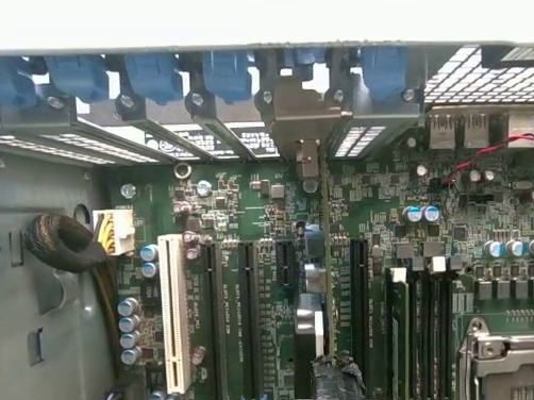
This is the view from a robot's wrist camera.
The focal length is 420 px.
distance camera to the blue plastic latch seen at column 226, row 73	0.110 m.
